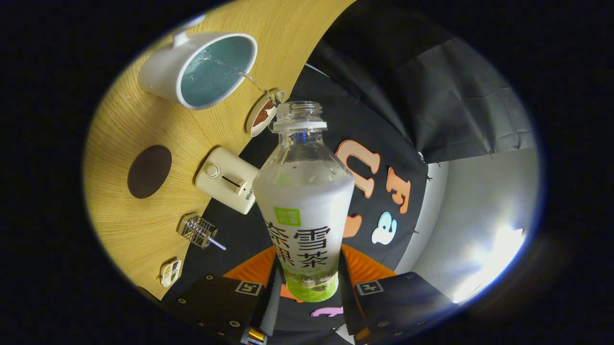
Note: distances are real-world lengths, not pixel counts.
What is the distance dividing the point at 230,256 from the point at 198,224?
0.237 m

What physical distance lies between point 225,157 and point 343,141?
599 mm

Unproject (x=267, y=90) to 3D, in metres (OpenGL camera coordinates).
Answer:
(-0.121, 0.281, -0.360)

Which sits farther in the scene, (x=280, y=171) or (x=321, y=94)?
(x=321, y=94)

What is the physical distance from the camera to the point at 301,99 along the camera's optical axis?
2.303 ft

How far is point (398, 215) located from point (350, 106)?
854 millimetres

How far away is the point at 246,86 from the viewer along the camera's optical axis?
9.93 inches

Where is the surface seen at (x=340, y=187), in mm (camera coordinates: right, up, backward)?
(14, -4, -73)

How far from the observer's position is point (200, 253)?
1.435 ft

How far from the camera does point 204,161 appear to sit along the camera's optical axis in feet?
0.987

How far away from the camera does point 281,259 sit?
101 mm

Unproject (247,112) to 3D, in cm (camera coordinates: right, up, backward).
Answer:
(-16.6, 20.0, -35.5)

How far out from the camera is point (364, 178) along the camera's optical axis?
790 mm

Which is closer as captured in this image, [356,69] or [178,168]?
[178,168]

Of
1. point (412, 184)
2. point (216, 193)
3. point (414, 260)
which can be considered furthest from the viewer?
point (414, 260)

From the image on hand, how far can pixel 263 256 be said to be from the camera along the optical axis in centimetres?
10.8

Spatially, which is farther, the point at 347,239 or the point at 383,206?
the point at 383,206

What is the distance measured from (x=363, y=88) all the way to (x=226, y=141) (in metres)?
0.829

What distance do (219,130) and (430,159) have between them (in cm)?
151.9

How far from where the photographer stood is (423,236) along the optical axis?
1.603 meters

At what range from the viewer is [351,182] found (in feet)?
0.256

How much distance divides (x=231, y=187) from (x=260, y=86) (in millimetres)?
284

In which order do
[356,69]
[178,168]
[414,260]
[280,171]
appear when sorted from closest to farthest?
[280,171]
[178,168]
[356,69]
[414,260]
